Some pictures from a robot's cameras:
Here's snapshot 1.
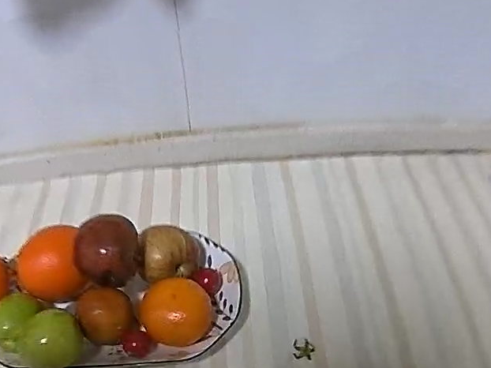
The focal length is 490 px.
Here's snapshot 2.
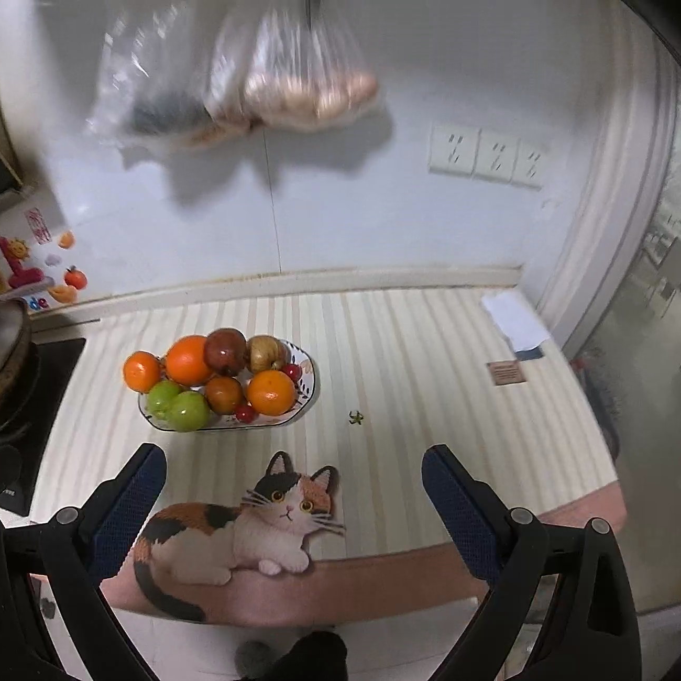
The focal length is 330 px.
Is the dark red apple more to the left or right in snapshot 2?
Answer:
Left.
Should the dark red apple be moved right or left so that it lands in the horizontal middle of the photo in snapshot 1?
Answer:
Right.
